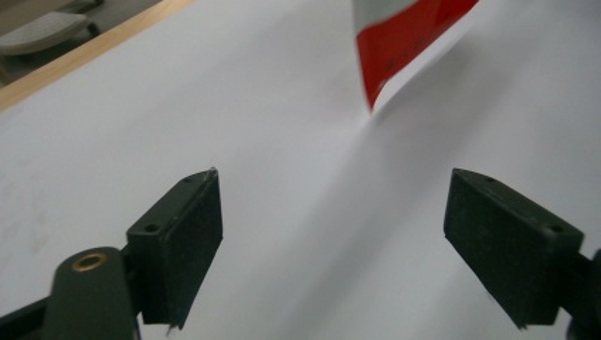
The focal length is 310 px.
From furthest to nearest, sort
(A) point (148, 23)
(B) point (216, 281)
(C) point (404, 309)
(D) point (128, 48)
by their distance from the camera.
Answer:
(A) point (148, 23) > (D) point (128, 48) > (B) point (216, 281) > (C) point (404, 309)

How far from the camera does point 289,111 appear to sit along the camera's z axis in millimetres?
256

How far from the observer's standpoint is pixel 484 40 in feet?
0.906

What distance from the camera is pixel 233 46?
319 millimetres

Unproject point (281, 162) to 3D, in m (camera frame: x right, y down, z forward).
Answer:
(-0.015, -0.006, 0.228)

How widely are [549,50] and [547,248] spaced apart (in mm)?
276

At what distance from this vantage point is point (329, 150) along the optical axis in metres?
0.228

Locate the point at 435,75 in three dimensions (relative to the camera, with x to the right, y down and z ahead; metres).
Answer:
(0.114, -0.079, 0.258)

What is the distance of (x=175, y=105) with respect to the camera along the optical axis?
0.914 ft

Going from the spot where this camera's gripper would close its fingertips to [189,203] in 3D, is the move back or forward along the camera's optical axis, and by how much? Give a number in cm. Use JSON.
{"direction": "back", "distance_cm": 3.5}

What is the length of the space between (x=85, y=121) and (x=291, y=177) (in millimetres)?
207

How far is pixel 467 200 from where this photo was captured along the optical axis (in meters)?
0.089

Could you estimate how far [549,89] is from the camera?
233 millimetres

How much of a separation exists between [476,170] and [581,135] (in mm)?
78

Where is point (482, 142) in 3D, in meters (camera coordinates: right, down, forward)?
(0.128, -0.020, 0.215)

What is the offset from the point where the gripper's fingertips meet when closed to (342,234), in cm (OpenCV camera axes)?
(1.6, 3.3, 7.8)

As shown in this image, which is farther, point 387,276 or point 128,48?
point 128,48

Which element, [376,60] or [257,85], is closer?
[376,60]

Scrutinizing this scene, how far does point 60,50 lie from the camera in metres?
1.489

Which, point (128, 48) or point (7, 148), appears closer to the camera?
point (7, 148)

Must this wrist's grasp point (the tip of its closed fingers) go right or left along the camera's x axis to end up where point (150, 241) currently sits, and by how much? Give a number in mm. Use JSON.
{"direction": "left", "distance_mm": 41}

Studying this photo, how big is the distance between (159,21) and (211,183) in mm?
358

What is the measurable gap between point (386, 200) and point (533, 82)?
15.9 cm

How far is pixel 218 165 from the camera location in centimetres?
23.4

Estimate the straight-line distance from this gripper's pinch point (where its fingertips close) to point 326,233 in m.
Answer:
0.086

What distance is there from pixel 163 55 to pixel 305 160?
0.212m

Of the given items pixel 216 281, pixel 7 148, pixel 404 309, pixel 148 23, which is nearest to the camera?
pixel 404 309
